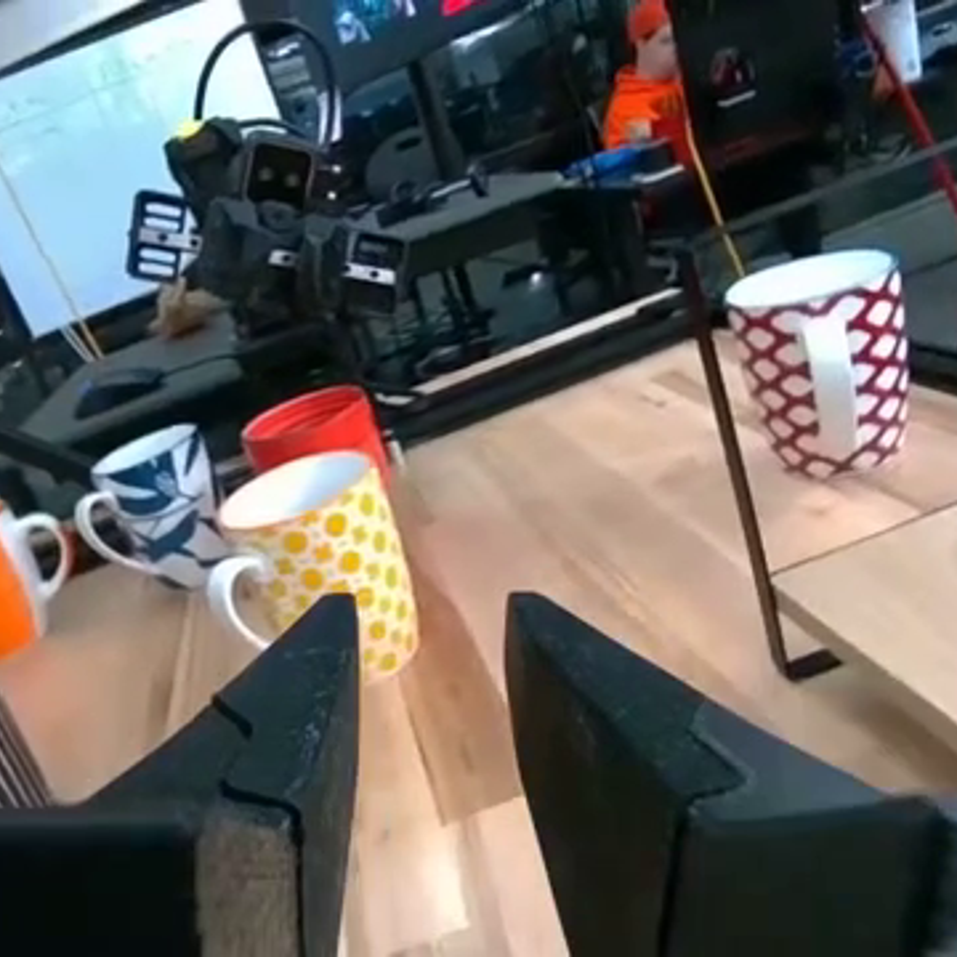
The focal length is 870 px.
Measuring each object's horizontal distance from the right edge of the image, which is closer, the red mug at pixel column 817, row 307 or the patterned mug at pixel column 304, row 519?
The red mug

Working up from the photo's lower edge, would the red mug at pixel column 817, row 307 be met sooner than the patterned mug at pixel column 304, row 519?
No

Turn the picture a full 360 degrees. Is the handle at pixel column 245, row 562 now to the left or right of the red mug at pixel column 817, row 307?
Left

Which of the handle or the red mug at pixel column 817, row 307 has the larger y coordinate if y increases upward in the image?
The red mug

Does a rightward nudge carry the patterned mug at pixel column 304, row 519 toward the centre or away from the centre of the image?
Toward the centre

